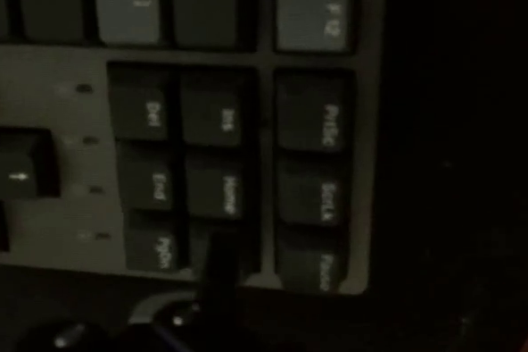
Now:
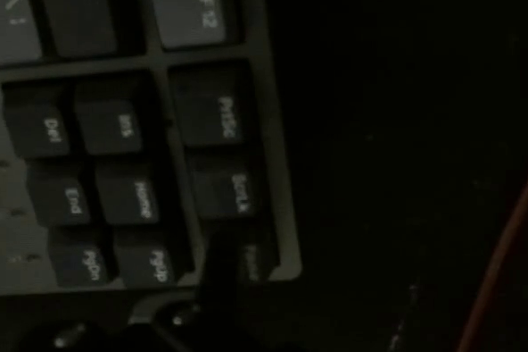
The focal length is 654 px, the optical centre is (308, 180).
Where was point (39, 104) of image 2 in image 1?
[145, 87]
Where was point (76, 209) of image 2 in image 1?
[159, 195]
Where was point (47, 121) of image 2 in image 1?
[150, 105]
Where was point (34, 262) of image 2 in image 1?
[102, 241]
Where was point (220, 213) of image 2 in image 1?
[301, 218]
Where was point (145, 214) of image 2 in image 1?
[229, 210]
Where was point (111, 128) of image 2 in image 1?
[212, 120]
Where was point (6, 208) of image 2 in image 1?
[86, 184]
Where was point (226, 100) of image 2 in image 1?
[332, 108]
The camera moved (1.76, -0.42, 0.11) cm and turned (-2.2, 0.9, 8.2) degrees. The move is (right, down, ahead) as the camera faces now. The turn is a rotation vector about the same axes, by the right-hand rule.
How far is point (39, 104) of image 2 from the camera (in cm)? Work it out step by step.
Same point in image 1: (145, 87)
Lens distortion: small
Corrected for the turn = (145, 87) rotated by (2.2, -0.9, -8.2) degrees = (120, 86)
Parallax in x = 120 - 39 = 81 px
Pixels from centre = 120 - 308 = -188 px
Depth = (focal length * move right - pixels from centre * move ahead) / parallax = (654 * 1.76 - (-188) * 0.11) / 81 = (1151.04 - (-20.68)) / 81 = 1171.72 / 81 = 14.5 cm
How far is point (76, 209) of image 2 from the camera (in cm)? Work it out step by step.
Same point in image 1: (159, 195)
Lens distortion: small
Corrected for the turn = (159, 195) rotated by (2.2, -0.9, -8.2) degrees = (150, 192)
Parallax in x = 150 - 76 = 74 px
Pixels from centre = 150 - 308 = -158 px
Depth = (focal length * move right - pixels from centre * move ahead) / parallax = (654 * 1.76 - (-158) * 0.11) / 74 = (1151.04 - (-17.38)) / 74 = 1168.42 / 74 = 15.8 cm
